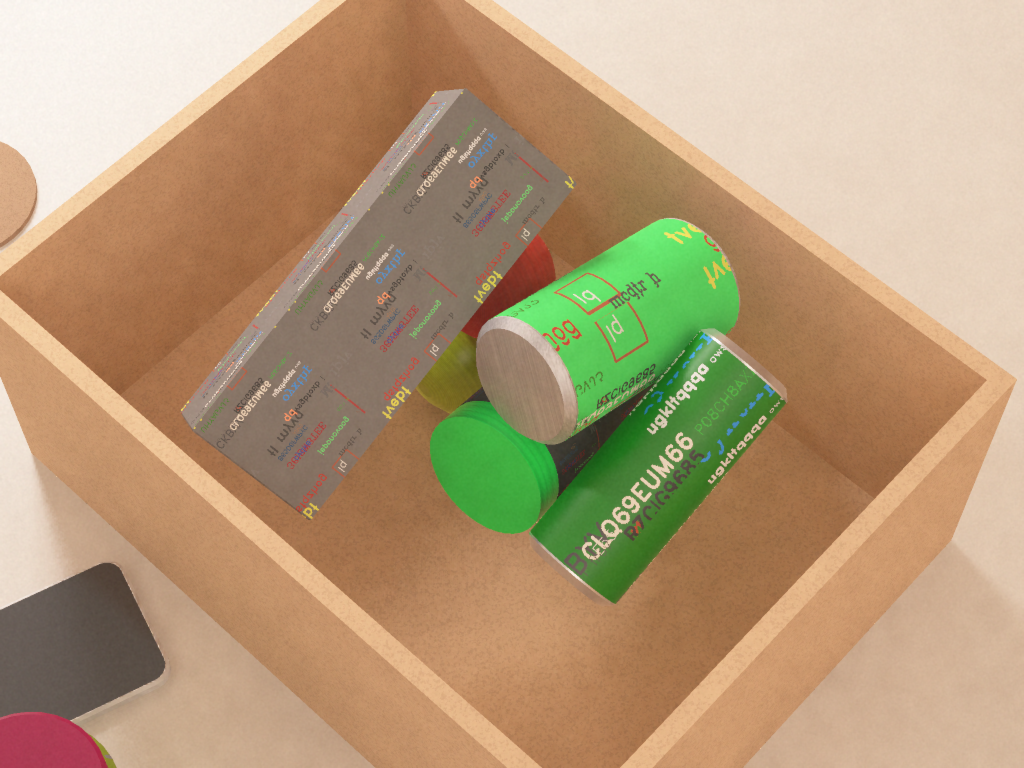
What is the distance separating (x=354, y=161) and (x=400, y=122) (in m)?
0.038

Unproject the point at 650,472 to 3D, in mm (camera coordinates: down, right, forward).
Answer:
(41, 64, 978)

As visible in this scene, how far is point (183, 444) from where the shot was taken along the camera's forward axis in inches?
45.69

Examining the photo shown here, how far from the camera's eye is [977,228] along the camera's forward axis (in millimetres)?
1237

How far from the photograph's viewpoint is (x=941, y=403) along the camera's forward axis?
3.381 ft

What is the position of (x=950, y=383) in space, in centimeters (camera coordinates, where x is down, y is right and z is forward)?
(0.0, 20.9, 101.3)

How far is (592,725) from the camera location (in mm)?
1079

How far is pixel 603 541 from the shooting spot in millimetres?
979

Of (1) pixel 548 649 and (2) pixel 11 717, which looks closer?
(2) pixel 11 717

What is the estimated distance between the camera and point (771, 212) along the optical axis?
103.6cm

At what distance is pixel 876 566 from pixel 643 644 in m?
0.148

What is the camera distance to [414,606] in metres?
1.112

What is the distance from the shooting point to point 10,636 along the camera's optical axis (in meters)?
1.097

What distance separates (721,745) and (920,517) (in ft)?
0.481

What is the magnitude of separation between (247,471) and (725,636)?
0.908 feet

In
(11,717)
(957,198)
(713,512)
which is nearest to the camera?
(11,717)

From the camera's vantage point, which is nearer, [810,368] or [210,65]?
[810,368]

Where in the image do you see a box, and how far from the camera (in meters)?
[377, 299], 0.992 meters
